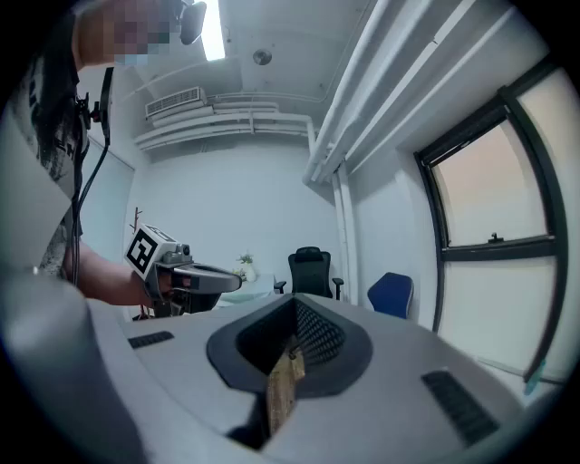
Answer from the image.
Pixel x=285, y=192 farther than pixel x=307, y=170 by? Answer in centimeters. 24 centimetres
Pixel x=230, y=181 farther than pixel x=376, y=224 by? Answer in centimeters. 55 centimetres
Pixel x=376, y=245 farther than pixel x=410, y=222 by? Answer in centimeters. 42 centimetres
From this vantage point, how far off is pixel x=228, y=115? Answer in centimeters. 134 centimetres
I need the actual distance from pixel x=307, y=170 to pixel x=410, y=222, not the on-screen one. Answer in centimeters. 123 centimetres
